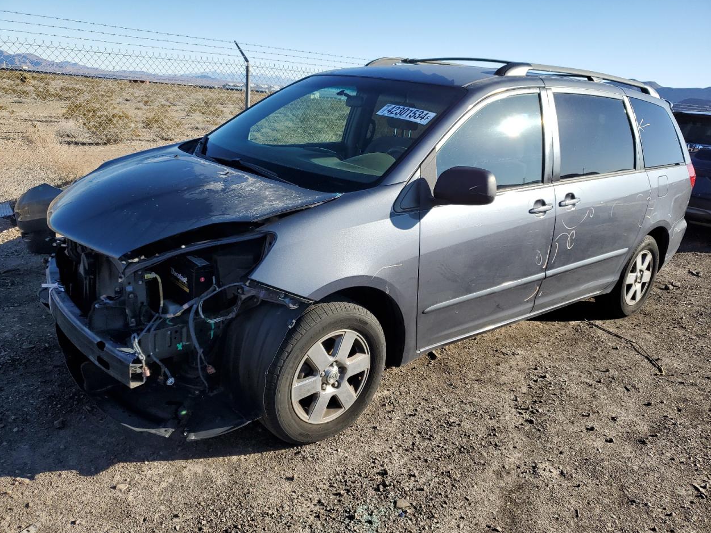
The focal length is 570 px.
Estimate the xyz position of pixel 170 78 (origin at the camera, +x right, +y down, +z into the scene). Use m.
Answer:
(-3.63, -3.70, 11.17)

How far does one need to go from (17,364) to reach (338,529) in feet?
7.63

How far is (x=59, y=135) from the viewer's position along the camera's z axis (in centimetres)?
1407

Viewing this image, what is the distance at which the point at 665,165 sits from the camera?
488 centimetres

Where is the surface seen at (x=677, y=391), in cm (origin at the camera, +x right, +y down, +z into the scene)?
(227, 88, 401)

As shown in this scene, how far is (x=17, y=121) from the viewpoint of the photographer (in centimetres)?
1577

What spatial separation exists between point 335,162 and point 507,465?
1968 mm

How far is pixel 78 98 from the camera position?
76.8ft

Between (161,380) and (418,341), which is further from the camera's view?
(418,341)

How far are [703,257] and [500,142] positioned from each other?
548 centimetres

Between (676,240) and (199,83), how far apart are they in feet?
35.6

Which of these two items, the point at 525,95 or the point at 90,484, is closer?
the point at 90,484

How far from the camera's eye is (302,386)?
9.33 feet

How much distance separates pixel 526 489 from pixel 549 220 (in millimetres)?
1709

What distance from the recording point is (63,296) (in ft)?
9.98

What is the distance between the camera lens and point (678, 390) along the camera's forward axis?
4.02 metres

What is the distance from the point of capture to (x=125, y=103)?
26832mm

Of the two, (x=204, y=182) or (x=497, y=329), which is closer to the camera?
(x=204, y=182)

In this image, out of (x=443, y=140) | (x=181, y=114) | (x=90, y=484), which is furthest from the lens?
(x=181, y=114)

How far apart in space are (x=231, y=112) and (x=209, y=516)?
25.7 metres

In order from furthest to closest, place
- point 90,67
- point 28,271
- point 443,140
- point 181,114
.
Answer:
point 181,114
point 90,67
point 28,271
point 443,140

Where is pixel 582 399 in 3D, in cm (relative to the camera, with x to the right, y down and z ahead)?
(151, 89, 380)

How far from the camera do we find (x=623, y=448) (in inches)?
129
